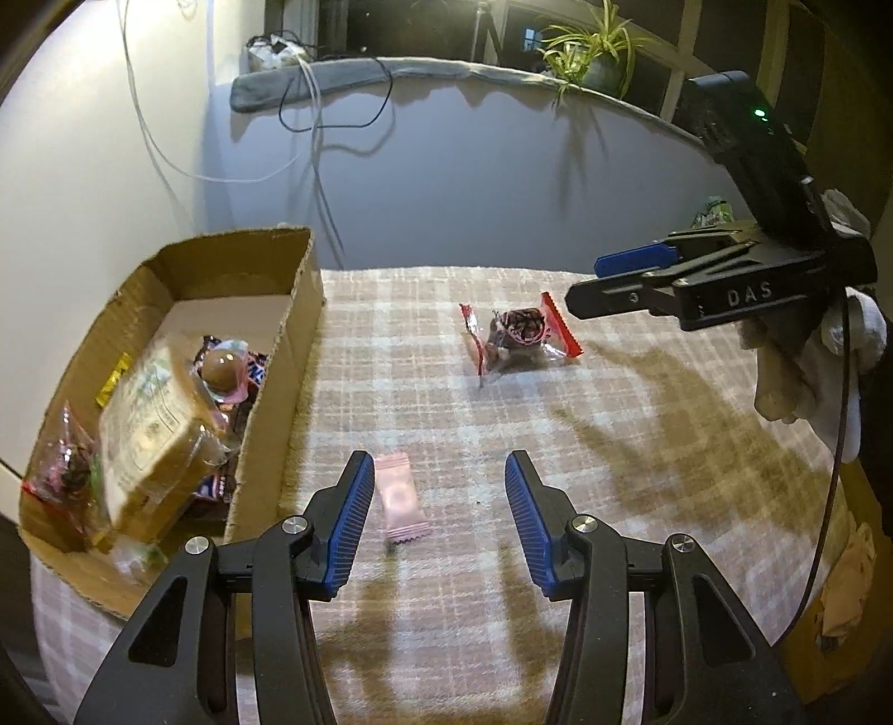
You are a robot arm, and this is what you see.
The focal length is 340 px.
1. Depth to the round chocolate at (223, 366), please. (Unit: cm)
Around 17.5 cm.
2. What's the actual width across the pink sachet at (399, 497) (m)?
Around 0.021 m.
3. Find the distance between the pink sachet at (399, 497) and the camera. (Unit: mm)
Around 173 mm.
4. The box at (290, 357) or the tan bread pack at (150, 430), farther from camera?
The box.
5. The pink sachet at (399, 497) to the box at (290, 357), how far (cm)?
Around 9.7 cm.
